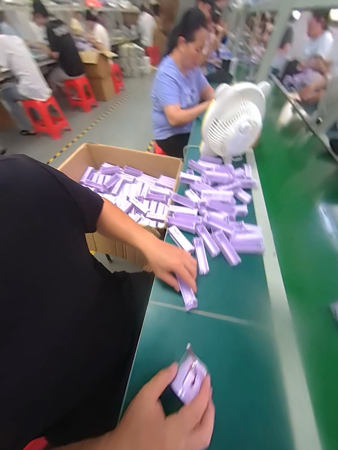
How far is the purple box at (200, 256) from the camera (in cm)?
45.0
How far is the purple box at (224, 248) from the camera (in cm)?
44.9
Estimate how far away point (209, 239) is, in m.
0.46
